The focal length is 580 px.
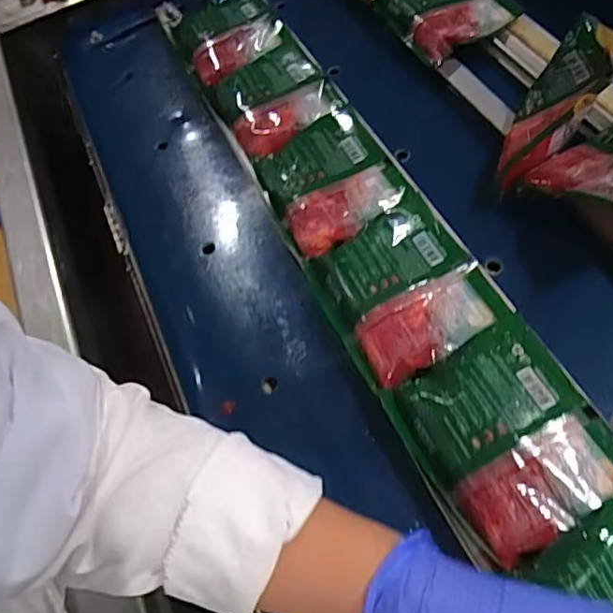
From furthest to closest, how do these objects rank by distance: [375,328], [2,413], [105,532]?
[375,328]
[105,532]
[2,413]

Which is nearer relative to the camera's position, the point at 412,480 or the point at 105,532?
the point at 105,532

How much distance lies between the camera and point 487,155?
56.3 centimetres

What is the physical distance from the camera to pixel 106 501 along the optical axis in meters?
0.279

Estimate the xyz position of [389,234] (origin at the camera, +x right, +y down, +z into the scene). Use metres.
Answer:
(0.074, -0.064, 0.510)

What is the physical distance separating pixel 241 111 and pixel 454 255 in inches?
11.20

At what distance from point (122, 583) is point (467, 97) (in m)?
0.542

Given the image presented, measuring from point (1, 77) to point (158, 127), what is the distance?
22.7cm

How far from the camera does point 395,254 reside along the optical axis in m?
0.501

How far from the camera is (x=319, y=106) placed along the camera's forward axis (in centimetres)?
60.9

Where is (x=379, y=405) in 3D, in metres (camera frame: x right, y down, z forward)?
(0.057, 0.076, 0.457)

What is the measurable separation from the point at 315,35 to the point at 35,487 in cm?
64.3

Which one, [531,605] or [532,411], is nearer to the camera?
[531,605]

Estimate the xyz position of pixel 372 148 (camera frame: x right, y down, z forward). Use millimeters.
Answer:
(66, -158, 567)

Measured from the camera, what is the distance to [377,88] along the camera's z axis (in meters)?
0.639

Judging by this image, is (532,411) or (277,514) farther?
(532,411)

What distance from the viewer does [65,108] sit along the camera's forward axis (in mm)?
830

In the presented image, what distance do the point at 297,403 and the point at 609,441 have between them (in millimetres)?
234

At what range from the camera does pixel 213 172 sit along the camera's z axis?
0.620 m

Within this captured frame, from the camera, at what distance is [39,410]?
0.270 meters

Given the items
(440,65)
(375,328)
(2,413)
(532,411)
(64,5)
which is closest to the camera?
(2,413)

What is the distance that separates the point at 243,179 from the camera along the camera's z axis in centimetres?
60.3

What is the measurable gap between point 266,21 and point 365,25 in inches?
4.77
